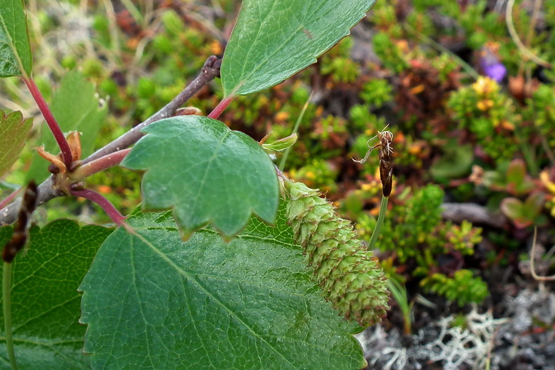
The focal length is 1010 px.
Q1. What's the biggest dimension of the green catkin, in millimetres?
A1. Around 20 mm

Q2. Compute the depth of the thin twig at x=162, y=112 in camera coordinates. (in millimetres)
A2. Around 136 mm

Q3. How far is the small green leaflet at x=214, y=334 from me, looking through this camera, in millimetres?
A3. Around 126 mm

